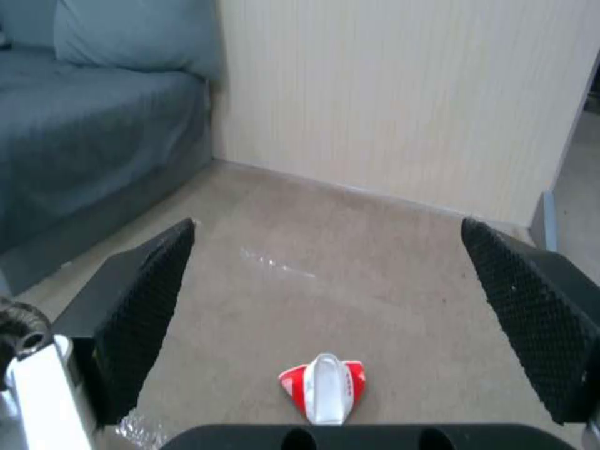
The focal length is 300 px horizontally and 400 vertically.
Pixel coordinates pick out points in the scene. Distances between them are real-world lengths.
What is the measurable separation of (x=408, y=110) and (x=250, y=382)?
2.571 feet

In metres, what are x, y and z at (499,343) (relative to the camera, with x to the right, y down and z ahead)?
(0.429, 0.190, 0.660)

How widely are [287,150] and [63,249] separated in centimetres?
74.4

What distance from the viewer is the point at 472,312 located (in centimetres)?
72.4

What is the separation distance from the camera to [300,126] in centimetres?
114.2

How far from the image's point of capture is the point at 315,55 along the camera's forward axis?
102.6 centimetres

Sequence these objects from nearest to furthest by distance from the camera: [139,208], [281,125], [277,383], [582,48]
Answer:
[277,383] → [582,48] → [139,208] → [281,125]

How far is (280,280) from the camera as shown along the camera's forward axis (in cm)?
78.9

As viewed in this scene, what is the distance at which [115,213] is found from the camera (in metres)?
0.90

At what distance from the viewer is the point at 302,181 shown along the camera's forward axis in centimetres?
119.5

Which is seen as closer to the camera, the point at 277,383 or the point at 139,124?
the point at 277,383

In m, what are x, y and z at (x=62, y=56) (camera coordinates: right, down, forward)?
(-0.885, -0.474, 1.131)

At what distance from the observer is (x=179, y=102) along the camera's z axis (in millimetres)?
1027

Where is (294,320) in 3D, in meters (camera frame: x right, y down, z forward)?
(-0.016, 0.160, 0.694)

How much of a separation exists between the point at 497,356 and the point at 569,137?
0.58 metres

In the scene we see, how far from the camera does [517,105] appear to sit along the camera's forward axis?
0.88 meters

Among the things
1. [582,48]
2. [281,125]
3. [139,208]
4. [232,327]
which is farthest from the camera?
[281,125]

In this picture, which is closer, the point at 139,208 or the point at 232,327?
the point at 232,327

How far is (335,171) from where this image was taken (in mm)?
1161

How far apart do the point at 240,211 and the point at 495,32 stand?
840 millimetres

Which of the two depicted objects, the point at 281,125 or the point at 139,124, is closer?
the point at 139,124

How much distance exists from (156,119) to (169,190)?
0.21m

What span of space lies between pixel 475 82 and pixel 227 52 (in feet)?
2.74
